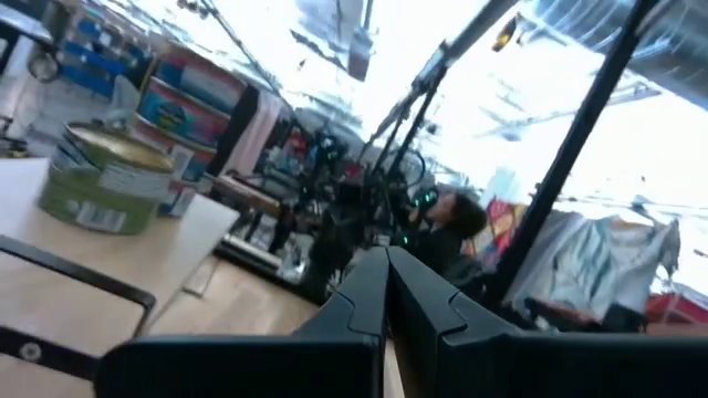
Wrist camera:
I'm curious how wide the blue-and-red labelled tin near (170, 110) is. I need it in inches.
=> Just about 1.6 inches.
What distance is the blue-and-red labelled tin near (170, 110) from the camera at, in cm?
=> Around 35.3 centimeters.
